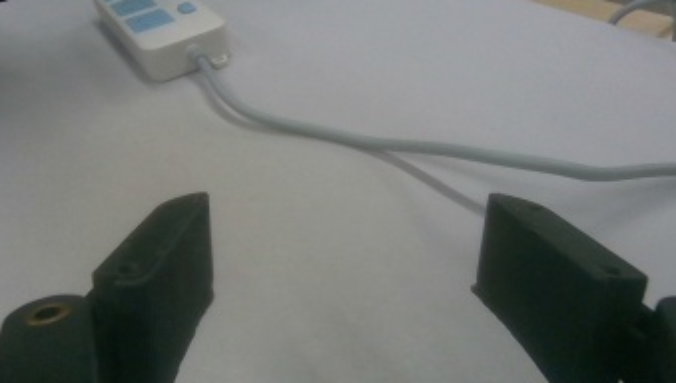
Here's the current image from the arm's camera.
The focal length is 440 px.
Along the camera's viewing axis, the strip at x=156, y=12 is 338mm out.
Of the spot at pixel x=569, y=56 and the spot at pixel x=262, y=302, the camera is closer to the spot at pixel x=262, y=302.
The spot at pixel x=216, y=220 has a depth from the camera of 231mm.
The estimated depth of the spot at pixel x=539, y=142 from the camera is 271mm.
